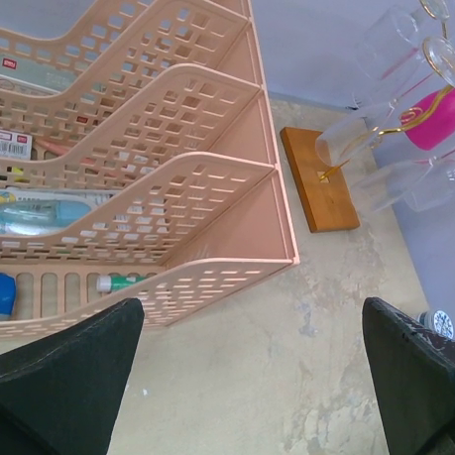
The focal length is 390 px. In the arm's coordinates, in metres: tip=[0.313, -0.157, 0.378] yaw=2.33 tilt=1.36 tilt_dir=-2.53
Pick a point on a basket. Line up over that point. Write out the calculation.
Basket: pixel (198, 222)
Spot straight below the gripper: (80, 393)
Offset right in the image ≈ 0.054 m
Offset up in the image ≈ 0.151 m
Image right, in the arm's axes = (cos(yaw), sin(yaw)) = (cos(2.33), sin(2.33)) = (-0.688, 0.725)
Image up, in the arm's axes = (-sin(yaw), cos(yaw)) = (-0.725, -0.688)
Move = offset right × image right + offset up × image up = 0.054 × (-0.688, 0.725) + 0.151 × (-0.725, -0.688) = (-0.147, -0.065) m
Goal = tip + move = (0.313, -0.157) + (-0.147, -0.065) = (0.166, -0.222) m
Distance to move = √((-0.147)² + (-0.065)²) = 0.161 m
Lined up already (within 0.02 m)? 0.161 ≥ 0.02, so no
